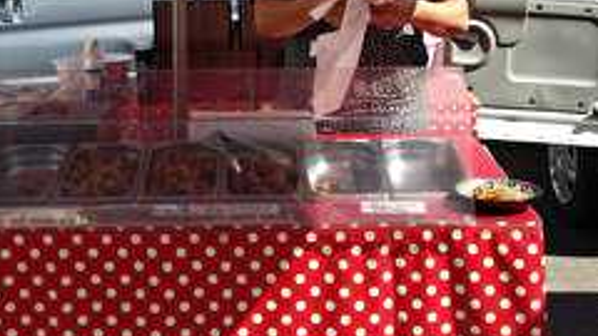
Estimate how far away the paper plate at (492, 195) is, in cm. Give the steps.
Edges: (457, 195), (538, 194)
Real size ≈ 18.8 cm
Size in the image = √((538 - 457)² + (195 - 194)²) = 81 px
Focal length ≈ 1470 px
Depth = focal length · real size / size in the image = 1470 · 18.8 / 81 = 341.2 cm
